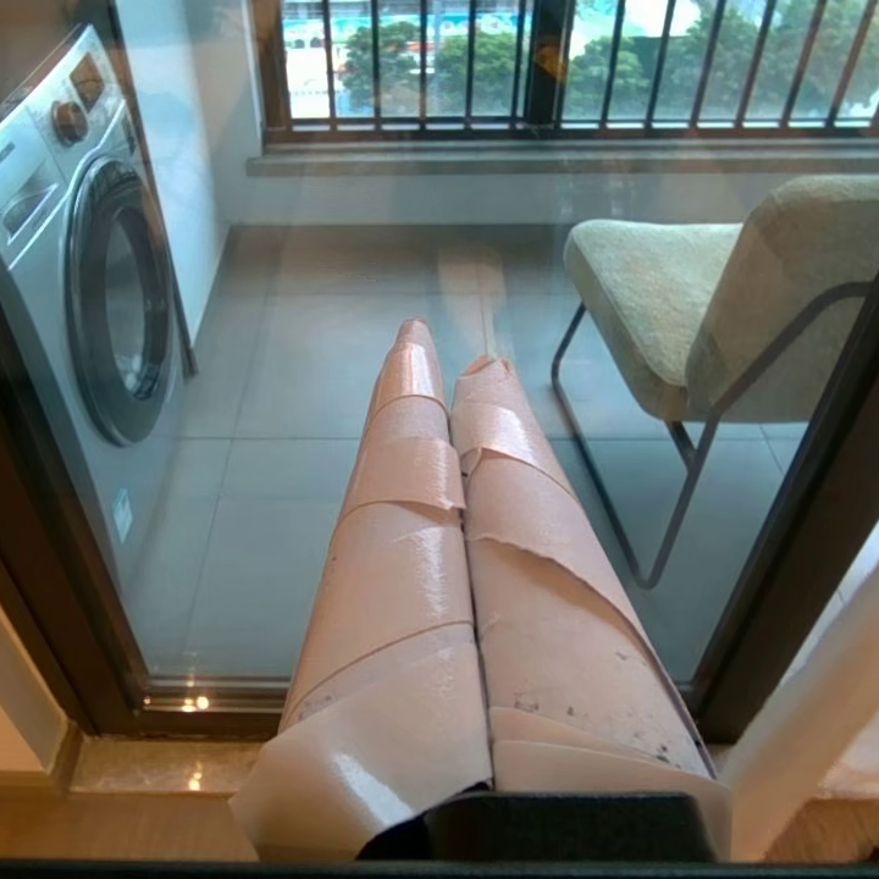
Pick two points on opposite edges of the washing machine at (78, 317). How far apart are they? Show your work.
True span ≈ 17.4 cm
Endpoints: (16, 341), (173, 281)
Span in the image = √((173 - 16)² + (341 - 281)²) = 168 px
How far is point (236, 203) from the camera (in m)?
0.738
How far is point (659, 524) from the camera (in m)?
1.009
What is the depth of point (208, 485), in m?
1.015
